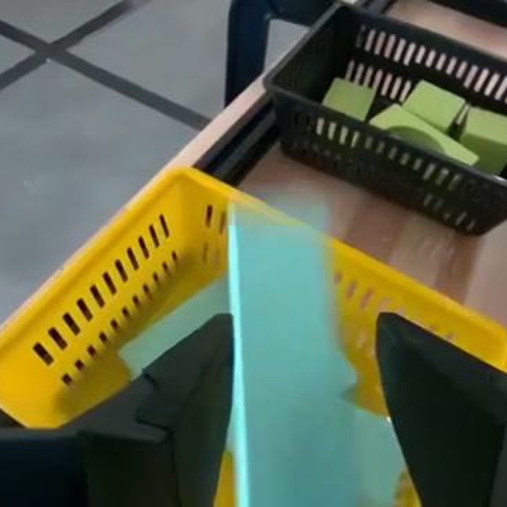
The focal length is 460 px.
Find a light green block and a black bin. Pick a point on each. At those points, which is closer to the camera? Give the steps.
Light green block: pixel (430, 103), depth: about 27.7 cm
Black bin: pixel (365, 48), depth: about 30.8 cm
Depths: 27.7 < 30.8
Closer: light green block
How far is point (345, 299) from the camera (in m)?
0.194
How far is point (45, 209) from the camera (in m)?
1.283
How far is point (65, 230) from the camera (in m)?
1.243
